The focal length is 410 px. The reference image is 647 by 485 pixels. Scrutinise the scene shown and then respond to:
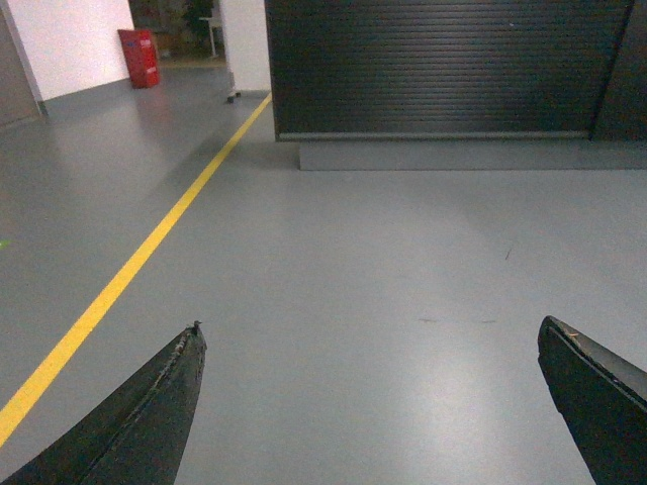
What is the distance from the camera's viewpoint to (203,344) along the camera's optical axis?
0.100m

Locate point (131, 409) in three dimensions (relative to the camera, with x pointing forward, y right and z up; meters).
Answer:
(0.071, -0.035, -0.028)

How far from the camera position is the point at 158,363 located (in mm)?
83

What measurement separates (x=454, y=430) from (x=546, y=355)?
721mm

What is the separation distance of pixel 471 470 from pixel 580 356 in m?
0.697

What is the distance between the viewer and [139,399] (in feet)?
0.241

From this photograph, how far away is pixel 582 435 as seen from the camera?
83 mm

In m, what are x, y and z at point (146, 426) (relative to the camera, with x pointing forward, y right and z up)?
(0.074, -0.034, -0.032)

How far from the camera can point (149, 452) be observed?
75mm

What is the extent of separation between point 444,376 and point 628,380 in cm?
81.2

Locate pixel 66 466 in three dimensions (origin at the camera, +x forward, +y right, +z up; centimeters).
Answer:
(6.2, -4.1, -3.3)

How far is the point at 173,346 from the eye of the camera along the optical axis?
0.286 ft

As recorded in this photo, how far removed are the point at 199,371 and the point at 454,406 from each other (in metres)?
0.770

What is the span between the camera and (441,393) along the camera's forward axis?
79.7cm

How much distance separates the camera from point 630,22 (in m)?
1.499

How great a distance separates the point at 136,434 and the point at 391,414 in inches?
29.79

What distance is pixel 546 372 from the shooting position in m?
0.094

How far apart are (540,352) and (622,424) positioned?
0.086 feet
